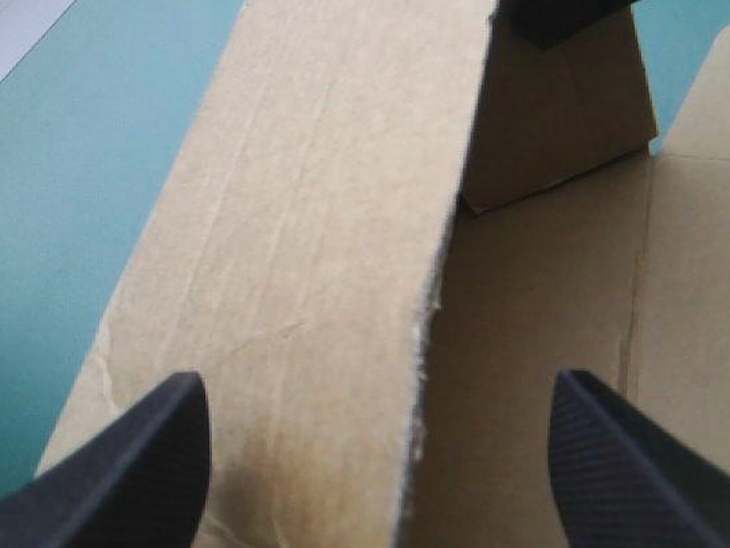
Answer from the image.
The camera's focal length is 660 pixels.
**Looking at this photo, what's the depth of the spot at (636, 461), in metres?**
I'd estimate 0.087 m.

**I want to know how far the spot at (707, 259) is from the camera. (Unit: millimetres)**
The spot at (707, 259) sits about 291 mm away.

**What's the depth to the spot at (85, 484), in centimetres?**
Close to 8.2 cm.

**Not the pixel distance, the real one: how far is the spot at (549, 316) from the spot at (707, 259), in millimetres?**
Approximately 72 mm.

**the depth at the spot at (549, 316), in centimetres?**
29.8 cm from the camera.

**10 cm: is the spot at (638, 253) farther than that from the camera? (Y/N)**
Y

